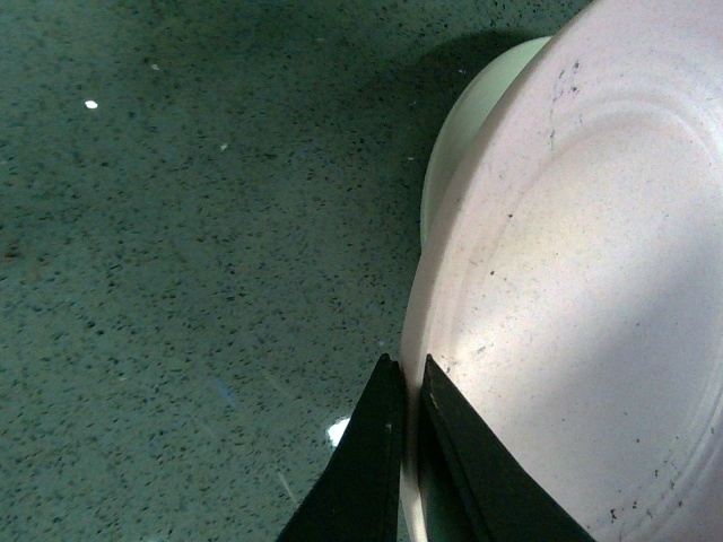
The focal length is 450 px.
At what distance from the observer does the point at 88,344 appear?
0.199 meters

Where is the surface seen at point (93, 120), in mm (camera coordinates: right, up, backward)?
(-119, 70, -198)

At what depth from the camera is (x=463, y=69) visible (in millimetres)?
266

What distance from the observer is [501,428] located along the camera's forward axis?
0.417 ft

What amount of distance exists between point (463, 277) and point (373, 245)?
0.135 m

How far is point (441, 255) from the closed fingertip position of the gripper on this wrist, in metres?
0.031

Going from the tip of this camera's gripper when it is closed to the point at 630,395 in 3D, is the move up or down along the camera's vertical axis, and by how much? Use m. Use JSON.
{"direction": "down", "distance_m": 0.020}

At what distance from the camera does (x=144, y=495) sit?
20.8 cm

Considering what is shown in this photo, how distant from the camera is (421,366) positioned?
8.9 centimetres

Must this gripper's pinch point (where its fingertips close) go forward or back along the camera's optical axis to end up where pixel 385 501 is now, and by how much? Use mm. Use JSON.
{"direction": "back", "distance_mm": 40}

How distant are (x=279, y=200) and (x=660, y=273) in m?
0.166

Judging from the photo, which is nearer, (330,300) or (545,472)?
(545,472)

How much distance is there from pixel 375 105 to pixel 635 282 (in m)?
0.160

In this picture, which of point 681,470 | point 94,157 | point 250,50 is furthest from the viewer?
point 250,50

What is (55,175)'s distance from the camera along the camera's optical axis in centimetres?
19.4

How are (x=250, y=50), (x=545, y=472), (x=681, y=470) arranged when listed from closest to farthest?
(x=545, y=472) → (x=681, y=470) → (x=250, y=50)

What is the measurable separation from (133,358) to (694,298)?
0.761 ft

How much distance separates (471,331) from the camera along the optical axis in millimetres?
118

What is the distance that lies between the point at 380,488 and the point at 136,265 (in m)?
0.180

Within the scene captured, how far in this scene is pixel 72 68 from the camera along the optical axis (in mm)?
196

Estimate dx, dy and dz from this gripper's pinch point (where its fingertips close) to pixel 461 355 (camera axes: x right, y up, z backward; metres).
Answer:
(0.017, 0.001, -0.016)

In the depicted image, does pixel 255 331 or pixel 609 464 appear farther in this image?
pixel 255 331

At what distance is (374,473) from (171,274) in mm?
173

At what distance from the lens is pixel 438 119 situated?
0.852 feet

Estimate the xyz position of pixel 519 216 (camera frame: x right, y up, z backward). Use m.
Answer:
(0.042, 0.017, -0.121)

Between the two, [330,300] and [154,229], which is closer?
[154,229]

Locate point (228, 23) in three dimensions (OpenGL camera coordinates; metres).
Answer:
(-0.065, 0.124, -0.218)
